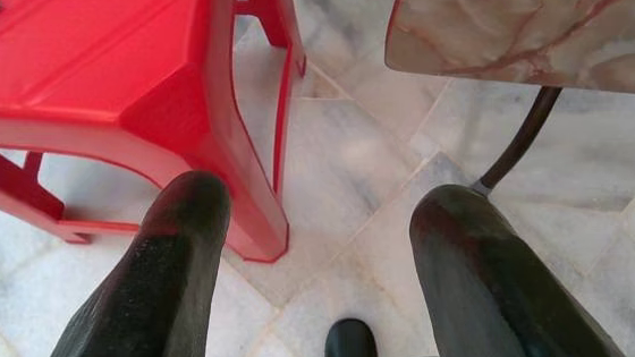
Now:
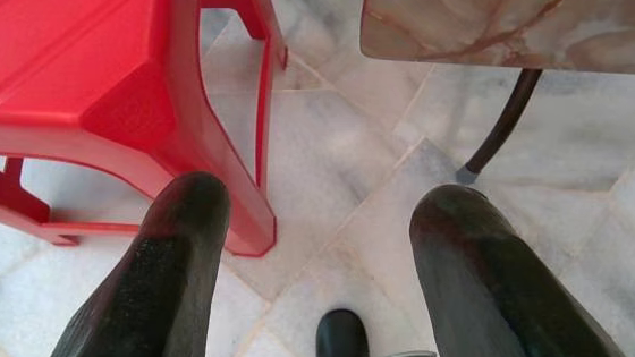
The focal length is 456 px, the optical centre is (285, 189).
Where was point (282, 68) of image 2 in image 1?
[301, 76]
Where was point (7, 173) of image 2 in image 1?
[25, 169]
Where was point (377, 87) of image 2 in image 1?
[393, 99]
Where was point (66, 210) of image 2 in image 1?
[80, 208]
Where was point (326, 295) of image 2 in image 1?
[335, 304]
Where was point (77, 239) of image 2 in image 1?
[90, 238]
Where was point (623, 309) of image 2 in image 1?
[634, 331]
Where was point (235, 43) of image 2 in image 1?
[254, 50]
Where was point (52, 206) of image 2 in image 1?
[66, 204]
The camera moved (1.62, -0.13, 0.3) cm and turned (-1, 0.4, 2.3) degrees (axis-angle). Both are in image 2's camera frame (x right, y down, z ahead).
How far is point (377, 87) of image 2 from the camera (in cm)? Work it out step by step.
Same point in image 1: (393, 99)
Lens distortion: small
Without the rotation = (393, 99) rotated by (1, -0.4, -2.3) degrees = (386, 87)
Shift in x = 386 - 377 = 9 px, too small to triangulate
Estimated depth ≈ 71.0 cm
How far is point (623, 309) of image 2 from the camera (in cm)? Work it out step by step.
Same point in image 1: (634, 331)
Lens distortion: small
Without the rotation = (634, 331) rotated by (1, -0.4, -2.3) degrees = (632, 308)
Shift in x = 632 - 623 = 9 px, too small to triangulate
Estimated depth ≈ 63.4 cm
